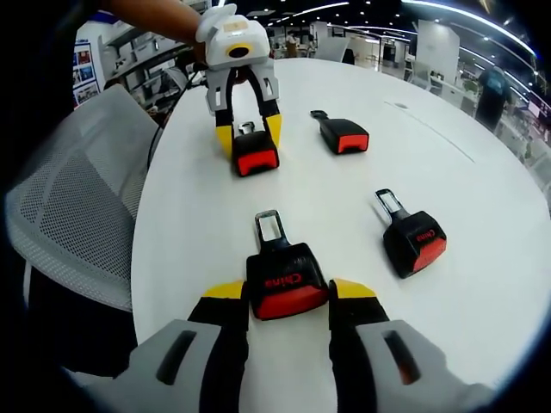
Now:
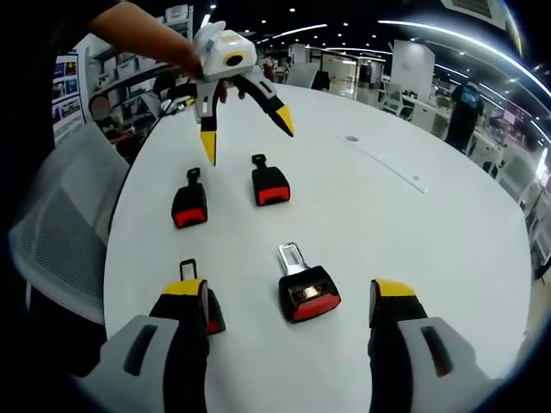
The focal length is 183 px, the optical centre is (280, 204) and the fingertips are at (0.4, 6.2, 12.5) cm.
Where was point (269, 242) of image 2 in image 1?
[358, 189]
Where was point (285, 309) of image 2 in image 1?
[393, 262]
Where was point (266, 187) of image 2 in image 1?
[345, 133]
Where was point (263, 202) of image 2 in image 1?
[341, 150]
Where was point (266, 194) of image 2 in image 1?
[346, 141]
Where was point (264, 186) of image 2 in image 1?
[342, 133]
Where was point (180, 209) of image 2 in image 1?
[246, 152]
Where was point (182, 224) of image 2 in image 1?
[246, 171]
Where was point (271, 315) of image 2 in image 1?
[378, 269]
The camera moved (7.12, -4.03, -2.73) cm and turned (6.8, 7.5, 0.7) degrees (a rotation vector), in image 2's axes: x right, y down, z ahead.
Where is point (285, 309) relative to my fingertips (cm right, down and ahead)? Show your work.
Same point in image 1: (393, 262)
Lens distortion: too large to triangulate
Estimated depth: about 15.2 cm
Right of the camera: about 0.4 cm
Down from the camera: about 9.9 cm
Offset = (right, down, depth) - fingertips = (0.4, 9.9, 15.2) - (0.4, 6.2, 12.5) = (0.0, 3.7, 2.7) cm
Between the fingers? no
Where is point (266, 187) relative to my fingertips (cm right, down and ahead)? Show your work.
Same point in image 1: (345, 133)
Lens distortion: too large to triangulate
Estimated depth: about 25.2 cm
Right of the camera = (x - centre x) * depth / focal length = (266 - 280) * 25.2 / 183 = -1.9 cm
Down from the camera = (y - centre y) * depth / focal length = (187 - 204) * 25.2 / 183 = -2.3 cm
Offset = (right, down, depth) - fingertips = (-1.9, -2.3, 25.2) - (0.4, 6.2, 12.5) = (-2.3, -8.5, 12.7) cm
Between the fingers? no
